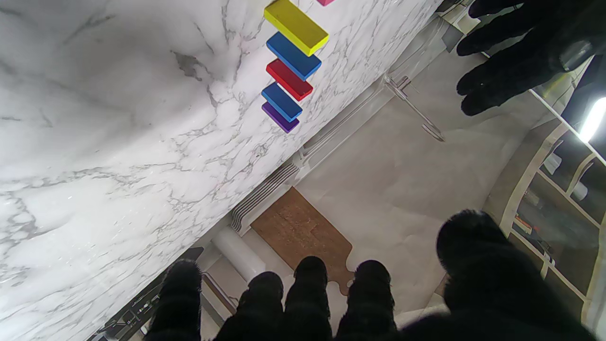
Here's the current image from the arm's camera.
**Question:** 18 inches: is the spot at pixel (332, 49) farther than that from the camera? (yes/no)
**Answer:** no

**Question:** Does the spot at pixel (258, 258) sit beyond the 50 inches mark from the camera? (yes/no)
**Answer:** no

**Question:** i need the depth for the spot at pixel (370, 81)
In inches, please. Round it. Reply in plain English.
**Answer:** Along the camera's viewing axis, the spot at pixel (370, 81) is 30 inches out.

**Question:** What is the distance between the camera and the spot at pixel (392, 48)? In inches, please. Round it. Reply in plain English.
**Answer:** The z-distance from the camera to the spot at pixel (392, 48) is 25 inches.

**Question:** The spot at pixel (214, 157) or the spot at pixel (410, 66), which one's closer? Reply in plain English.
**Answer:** Between the spot at pixel (410, 66) and the spot at pixel (214, 157), the one more in the foreground is the spot at pixel (214, 157).

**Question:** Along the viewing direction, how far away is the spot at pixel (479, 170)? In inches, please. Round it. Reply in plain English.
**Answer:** The spot at pixel (479, 170) is at a depth of 34 inches.

